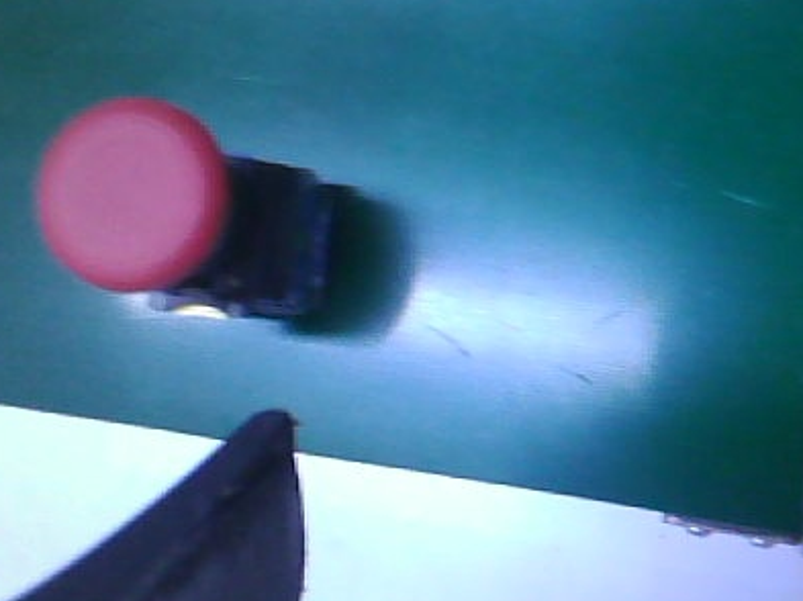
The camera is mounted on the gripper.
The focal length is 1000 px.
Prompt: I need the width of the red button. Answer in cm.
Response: 3.8cm

